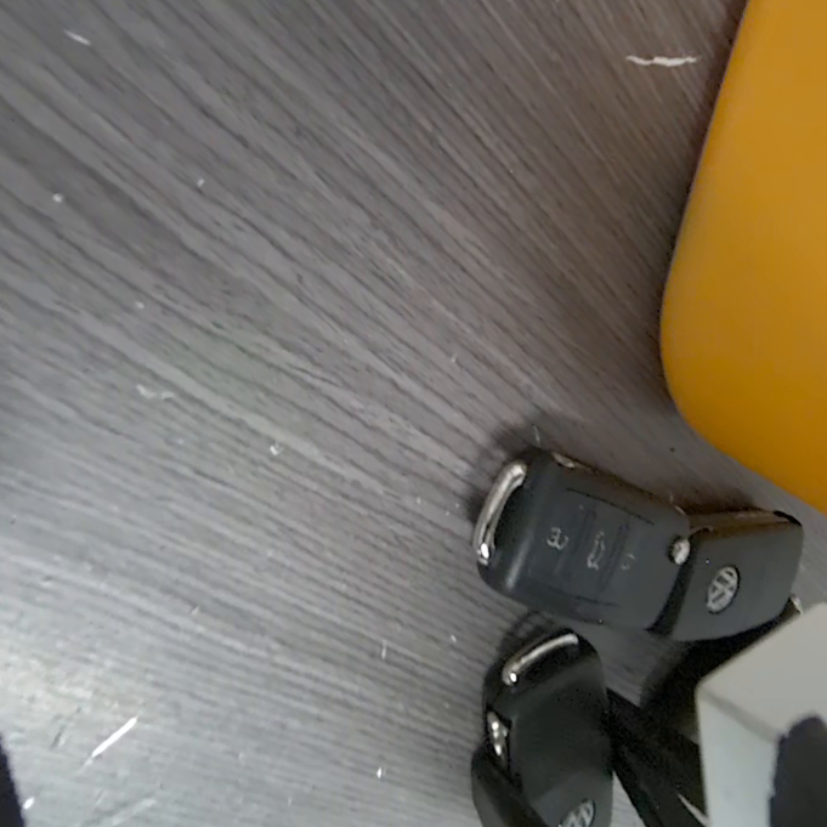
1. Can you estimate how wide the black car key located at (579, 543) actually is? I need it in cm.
Somewhere near 3.3 cm.
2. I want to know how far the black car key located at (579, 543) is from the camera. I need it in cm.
Approximately 18.9 cm.
